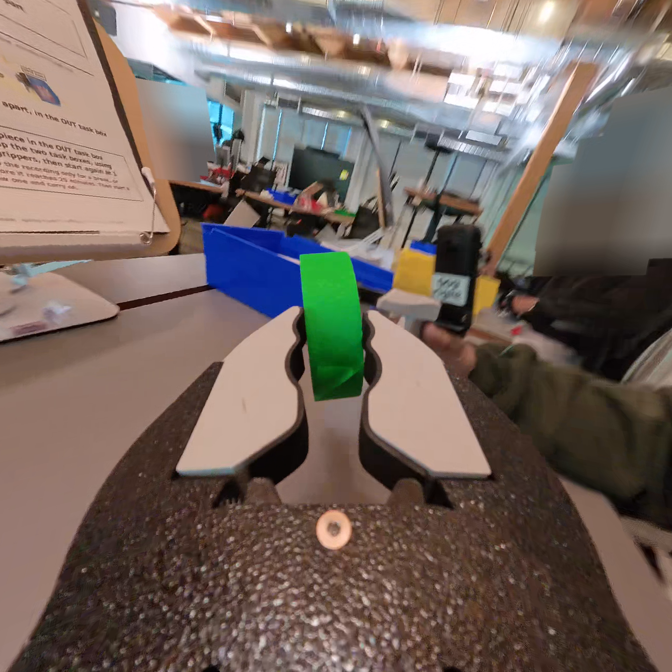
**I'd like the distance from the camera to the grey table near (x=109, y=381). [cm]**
Roughly 24.8 centimeters from the viewpoint.

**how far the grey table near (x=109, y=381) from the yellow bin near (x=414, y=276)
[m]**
It's about 0.721 meters.

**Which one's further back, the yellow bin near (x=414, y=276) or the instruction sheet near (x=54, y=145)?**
The farther one is the yellow bin.

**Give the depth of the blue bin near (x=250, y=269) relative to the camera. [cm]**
About 43.5 centimeters from the camera.

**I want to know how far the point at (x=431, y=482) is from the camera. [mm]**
Its depth is about 62 millimeters.

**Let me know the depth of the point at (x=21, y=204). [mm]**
It's about 214 millimeters away.

